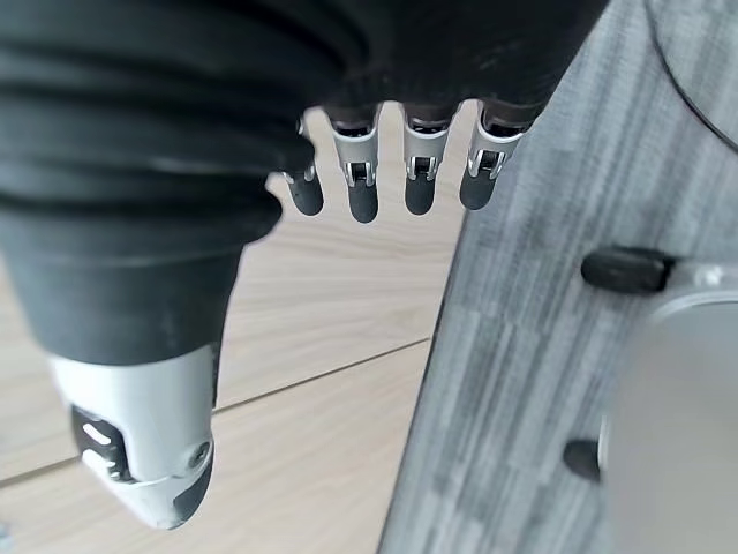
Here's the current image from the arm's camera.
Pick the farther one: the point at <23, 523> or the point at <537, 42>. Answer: point at <23, 523>
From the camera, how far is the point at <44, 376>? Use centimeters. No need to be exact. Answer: 21
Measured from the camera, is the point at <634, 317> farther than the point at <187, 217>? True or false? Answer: True.
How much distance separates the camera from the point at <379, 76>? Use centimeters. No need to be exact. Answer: 7
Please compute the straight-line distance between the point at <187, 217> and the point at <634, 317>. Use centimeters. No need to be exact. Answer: 66
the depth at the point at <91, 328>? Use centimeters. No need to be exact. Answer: 6
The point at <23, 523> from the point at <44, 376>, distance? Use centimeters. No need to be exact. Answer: 9
